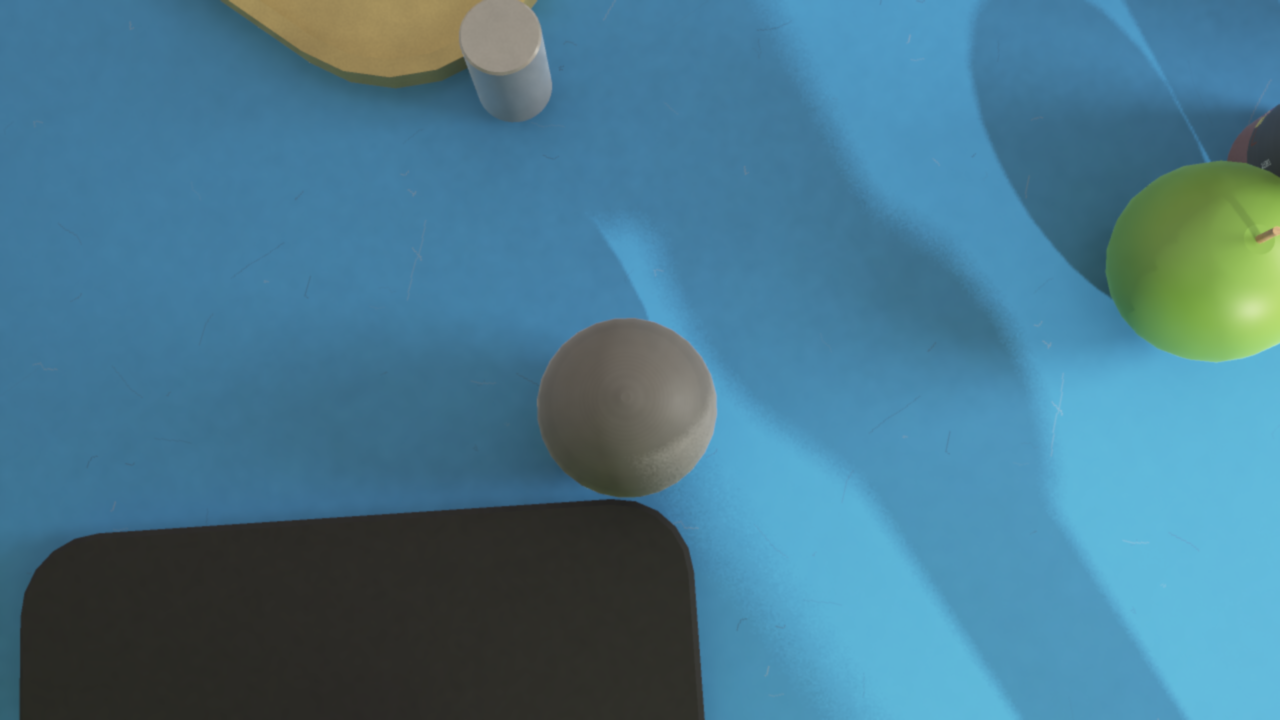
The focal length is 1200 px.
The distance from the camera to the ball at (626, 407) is 35.2 centimetres.
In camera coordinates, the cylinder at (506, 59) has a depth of 38.0 centimetres.
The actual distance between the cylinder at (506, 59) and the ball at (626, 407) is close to 11.9 centimetres.
